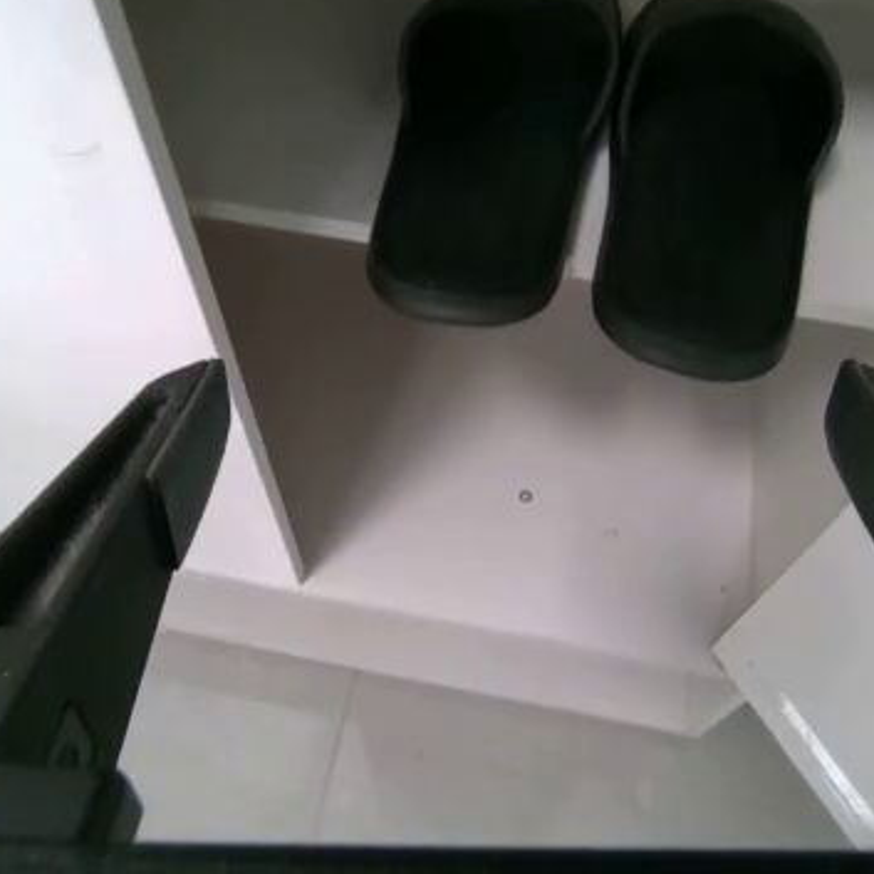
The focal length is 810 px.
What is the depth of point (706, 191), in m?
0.348
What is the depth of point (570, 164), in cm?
35.8
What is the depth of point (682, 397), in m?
0.583
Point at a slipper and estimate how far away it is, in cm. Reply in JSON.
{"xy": [513, 43], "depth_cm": 36.1}
